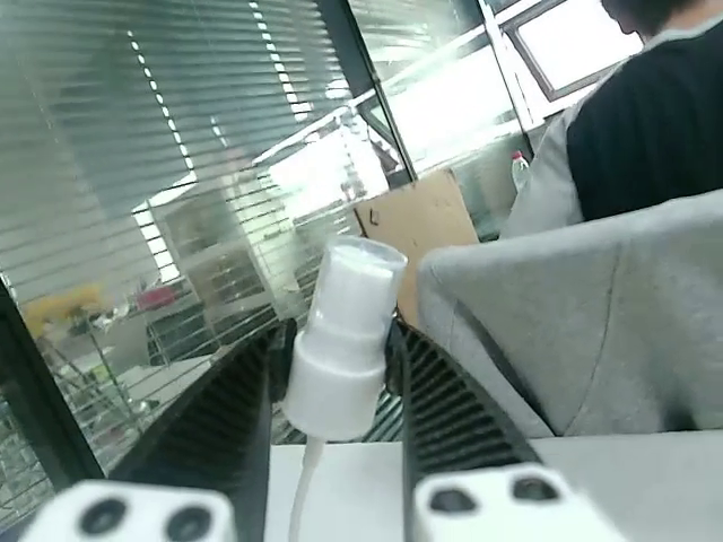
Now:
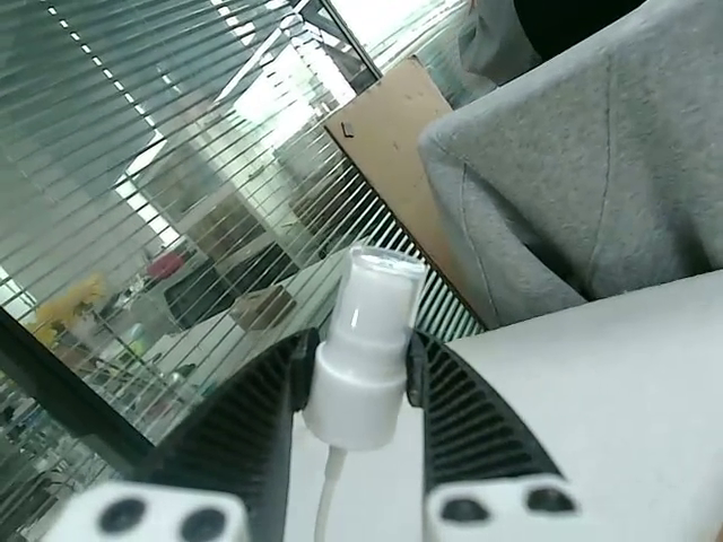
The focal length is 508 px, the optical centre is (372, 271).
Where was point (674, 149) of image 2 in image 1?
[673, 335]
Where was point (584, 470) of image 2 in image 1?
out of view
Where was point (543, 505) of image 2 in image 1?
on the gripper
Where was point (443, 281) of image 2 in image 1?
hidden
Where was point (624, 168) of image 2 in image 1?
[622, 339]
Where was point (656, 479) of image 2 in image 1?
out of view
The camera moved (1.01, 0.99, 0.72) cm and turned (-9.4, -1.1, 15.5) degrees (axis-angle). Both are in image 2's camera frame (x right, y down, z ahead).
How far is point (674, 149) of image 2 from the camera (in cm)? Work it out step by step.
Same point in image 1: (673, 335)
Lens distortion: small
With the camera's turn undone = (673, 335) rotated by (9.4, 1.1, -15.5) degrees = (683, 167)
Shift in y = 167 - 149 = 18 px
Pixels from centre = 167 - 271 = -104 px
Depth = (focal length · move down - pixels from centre · move ahead) / shift = (508 · 0.99 - (-104) · 0.72) / 18 = (502.92 - (-74.88)) / 18 = 577.8 / 18 = 32.1 cm
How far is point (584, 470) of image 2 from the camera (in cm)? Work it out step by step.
Same point in image 1: out of view, so can't triangulate
Estimated depth ≈ 31.1 cm
